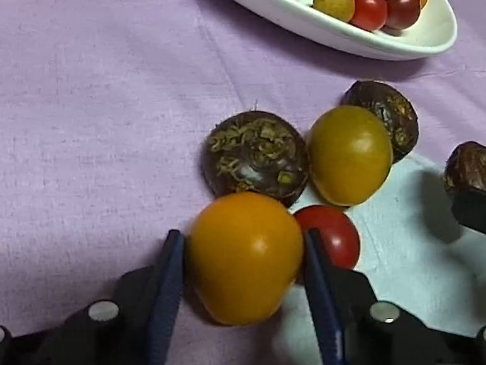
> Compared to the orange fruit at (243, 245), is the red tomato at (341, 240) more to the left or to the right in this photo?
right
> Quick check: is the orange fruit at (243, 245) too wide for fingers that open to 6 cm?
no
